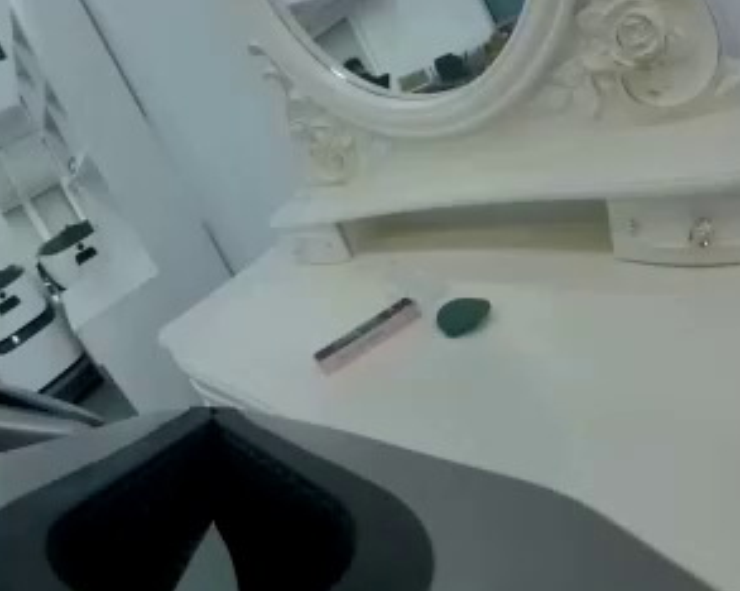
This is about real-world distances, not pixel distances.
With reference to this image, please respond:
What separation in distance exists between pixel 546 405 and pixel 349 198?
441 mm

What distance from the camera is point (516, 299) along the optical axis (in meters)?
0.420

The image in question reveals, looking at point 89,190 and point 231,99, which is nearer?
point 231,99

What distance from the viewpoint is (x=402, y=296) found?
50.8 cm

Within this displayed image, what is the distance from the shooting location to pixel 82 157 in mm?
1048

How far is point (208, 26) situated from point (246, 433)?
0.912m

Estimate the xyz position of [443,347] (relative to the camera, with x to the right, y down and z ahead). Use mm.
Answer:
(73, 51, 403)

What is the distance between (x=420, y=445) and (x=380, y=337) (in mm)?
152

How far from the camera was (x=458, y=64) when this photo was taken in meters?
0.495

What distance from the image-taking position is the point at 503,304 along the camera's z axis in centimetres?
42.4

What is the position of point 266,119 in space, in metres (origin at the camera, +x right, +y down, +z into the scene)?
(-0.213, -0.391, 0.771)

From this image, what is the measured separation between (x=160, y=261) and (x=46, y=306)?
4.879 feet

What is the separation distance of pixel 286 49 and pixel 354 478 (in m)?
0.680

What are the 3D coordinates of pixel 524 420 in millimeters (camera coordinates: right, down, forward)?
(117, 93, 300)

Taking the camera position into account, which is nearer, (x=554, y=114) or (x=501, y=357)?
(x=501, y=357)

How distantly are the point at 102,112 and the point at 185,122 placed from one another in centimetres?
35.1

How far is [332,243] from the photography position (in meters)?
0.649

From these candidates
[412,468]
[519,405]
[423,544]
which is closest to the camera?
[423,544]

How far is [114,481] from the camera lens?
0.064 meters

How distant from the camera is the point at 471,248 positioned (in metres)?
0.541

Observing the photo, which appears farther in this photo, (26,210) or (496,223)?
(26,210)

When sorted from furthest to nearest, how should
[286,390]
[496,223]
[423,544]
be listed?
[496,223] > [286,390] > [423,544]

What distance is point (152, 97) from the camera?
3.200ft
